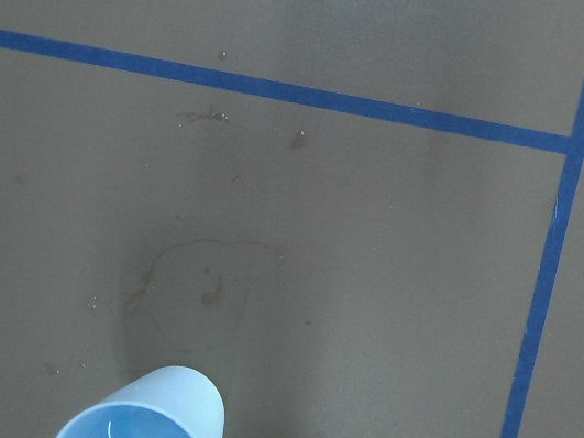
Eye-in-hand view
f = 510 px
Input: how far away is the spot at column 205, row 234 from the spot at column 514, row 19
I need it in mm. A rough figure will do.
Output: About 212 mm.
Input: Tell me how far into the scene the spot at column 205, row 234 sits, measured from the camera. I need it in mm. A rough figure will do.
Output: About 297 mm.
Input: What's the depth to the spot at column 265, row 53 (mm)? A rough figure will do.
Output: About 291 mm.
Input: Find the distance between the spot at column 451, row 175 and the camera. I need it in mm. A rough figure will do.
Output: About 289 mm.
Input: Checking: how far is the spot at column 168, row 211 from my camera right now (mm)? A rough figure will do.
Output: About 297 mm.
Input: Where along the depth axis is the spot at column 514, row 19, counting from the camera (mm)? A rough figure will do.
Output: About 284 mm.
